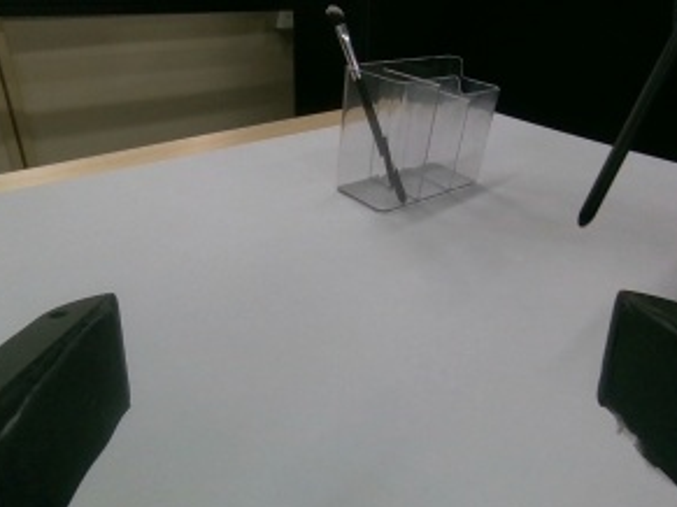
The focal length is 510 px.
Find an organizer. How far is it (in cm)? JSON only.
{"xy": [436, 105], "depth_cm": 37.4}
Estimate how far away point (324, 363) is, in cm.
25.2
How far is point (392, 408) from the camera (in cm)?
23.0
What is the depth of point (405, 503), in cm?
19.1
